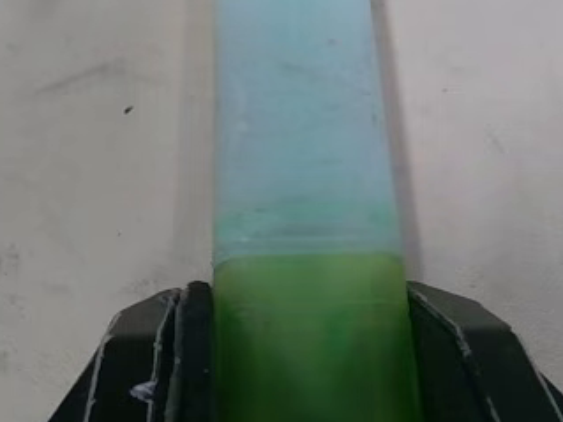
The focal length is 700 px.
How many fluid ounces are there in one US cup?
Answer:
8 fluid ounces
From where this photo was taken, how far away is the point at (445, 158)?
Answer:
4.8 inches
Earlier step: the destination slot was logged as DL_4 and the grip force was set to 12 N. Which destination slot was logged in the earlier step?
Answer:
The destination slot was DL_4.
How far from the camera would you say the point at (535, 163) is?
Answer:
4.8 inches
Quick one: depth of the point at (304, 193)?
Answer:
3.8 inches
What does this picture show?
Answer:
A long object with a green lower part and a pale blue, see-through-looking upper part lies between two black gripper jaws over a whitish, marked surface.
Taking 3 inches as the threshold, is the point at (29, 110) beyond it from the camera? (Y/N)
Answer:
Y
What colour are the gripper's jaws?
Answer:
The jaws are black.
